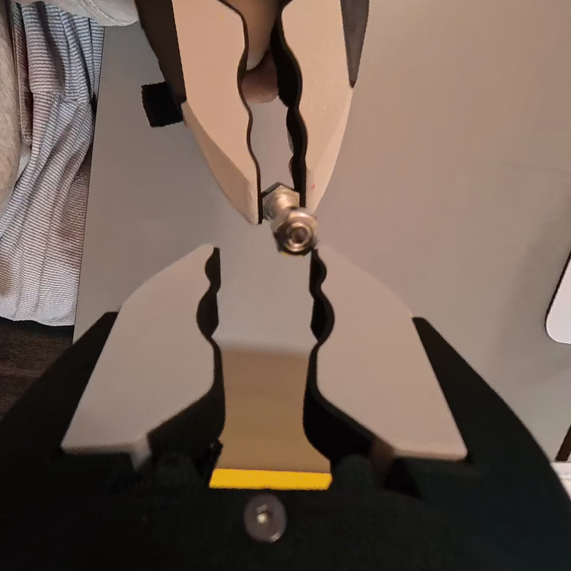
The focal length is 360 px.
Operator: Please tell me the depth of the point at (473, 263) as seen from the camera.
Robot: 37.6 cm
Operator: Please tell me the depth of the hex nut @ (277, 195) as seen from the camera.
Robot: 15.0 cm
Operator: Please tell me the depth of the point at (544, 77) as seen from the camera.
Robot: 33.3 cm
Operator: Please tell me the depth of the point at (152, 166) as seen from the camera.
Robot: 28.6 cm
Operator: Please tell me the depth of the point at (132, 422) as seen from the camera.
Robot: 6.7 cm
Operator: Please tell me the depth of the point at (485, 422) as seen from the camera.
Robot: 7.2 cm
